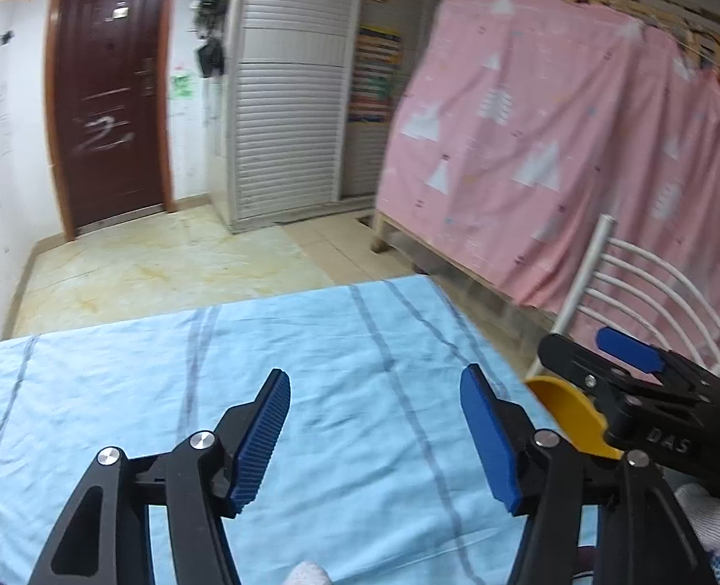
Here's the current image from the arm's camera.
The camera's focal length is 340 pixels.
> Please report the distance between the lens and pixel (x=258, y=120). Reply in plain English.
1.67m, roughly.
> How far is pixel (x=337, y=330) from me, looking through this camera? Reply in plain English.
Somewhere near 0.31m.
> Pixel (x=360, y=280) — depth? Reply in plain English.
1.72m.
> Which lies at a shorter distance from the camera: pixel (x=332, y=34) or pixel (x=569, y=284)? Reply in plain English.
Pixel (x=569, y=284), I think.
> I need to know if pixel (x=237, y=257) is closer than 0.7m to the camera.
No.
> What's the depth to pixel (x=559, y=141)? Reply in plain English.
Close to 1.04m.
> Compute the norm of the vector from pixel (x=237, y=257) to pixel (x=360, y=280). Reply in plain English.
Somewhere around 0.69m.
